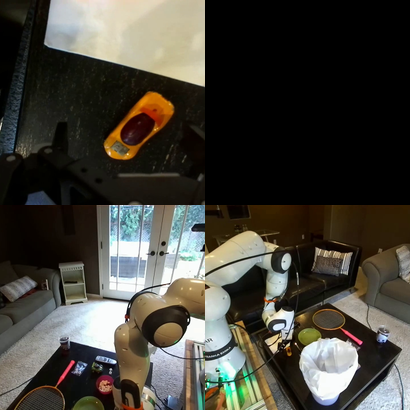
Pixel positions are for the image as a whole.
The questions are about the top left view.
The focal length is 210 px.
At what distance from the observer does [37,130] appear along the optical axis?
0.20 metres

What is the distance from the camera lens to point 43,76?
0.19 metres

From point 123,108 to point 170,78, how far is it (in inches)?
1.86

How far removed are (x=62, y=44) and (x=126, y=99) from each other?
0.07m

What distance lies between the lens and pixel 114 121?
198 millimetres

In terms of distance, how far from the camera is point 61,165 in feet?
0.31

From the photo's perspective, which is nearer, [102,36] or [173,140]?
[102,36]

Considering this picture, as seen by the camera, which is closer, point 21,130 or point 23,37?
point 21,130

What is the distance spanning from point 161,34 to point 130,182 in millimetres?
125

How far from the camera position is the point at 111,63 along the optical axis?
0.591ft

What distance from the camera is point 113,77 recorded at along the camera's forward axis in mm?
184

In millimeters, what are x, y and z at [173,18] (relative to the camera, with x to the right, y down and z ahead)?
(54, -65, 167)

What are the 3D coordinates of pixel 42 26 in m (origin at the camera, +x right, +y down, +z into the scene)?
(-0.051, -0.064, 0.173)

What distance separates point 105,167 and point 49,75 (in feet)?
0.36

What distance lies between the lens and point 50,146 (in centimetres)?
11.5

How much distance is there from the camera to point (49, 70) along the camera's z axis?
0.18m

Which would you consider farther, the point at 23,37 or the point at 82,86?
the point at 23,37
